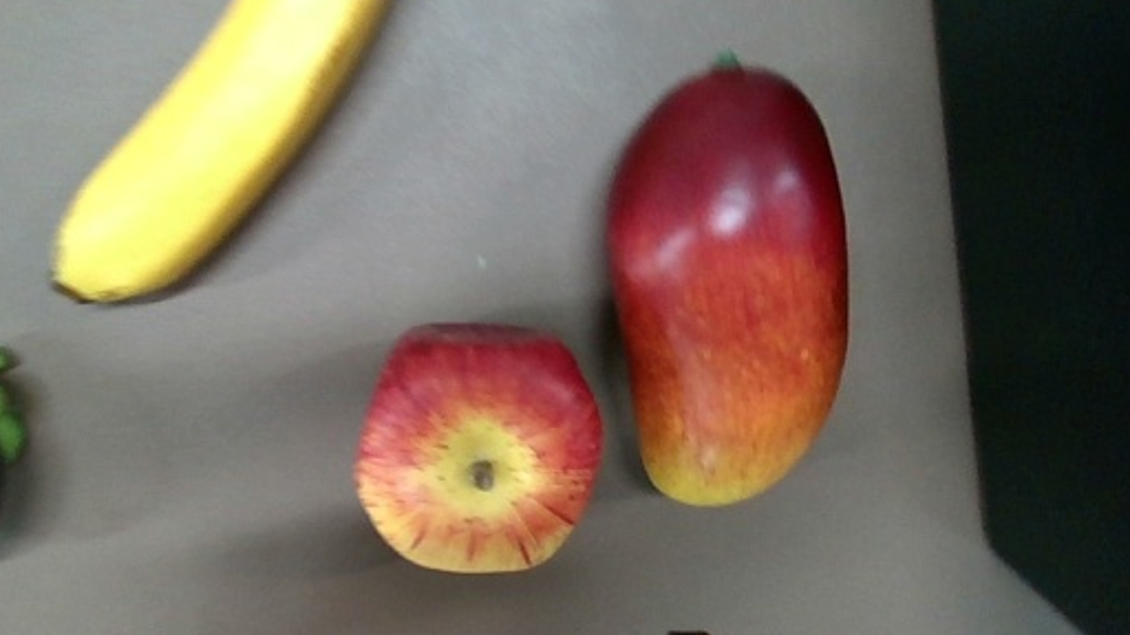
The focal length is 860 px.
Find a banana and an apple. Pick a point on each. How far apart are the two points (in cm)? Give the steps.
Banana: pixel (212, 144), depth: about 22.1 cm
Apple: pixel (482, 426), depth: about 20.9 cm
Gap in the image plane: about 10.0 cm
Depth gap = 22.1 - 20.9 = 1.2 cm
Total distance = sqrt(gap in the image plane^2 + depth gap^2) = sqrt(10.0^2 + 1.2^2) = 10.1 cm
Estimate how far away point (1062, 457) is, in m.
0.232
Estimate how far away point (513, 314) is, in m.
0.267
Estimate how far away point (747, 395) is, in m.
0.218
